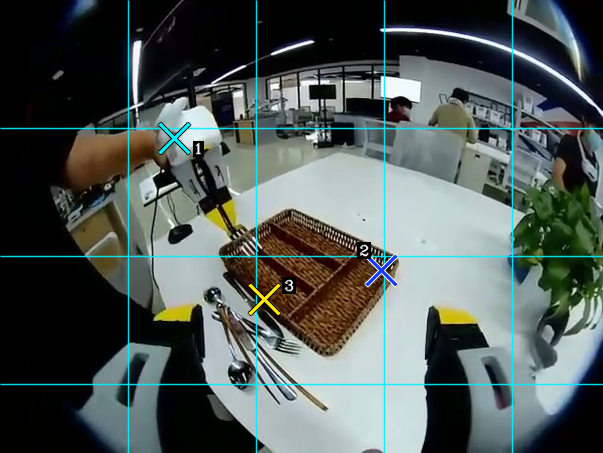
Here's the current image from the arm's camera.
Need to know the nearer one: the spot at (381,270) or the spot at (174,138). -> the spot at (174,138)
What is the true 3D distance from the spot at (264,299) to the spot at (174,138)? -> 30.9 centimetres
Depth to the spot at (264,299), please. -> 35.2 centimetres
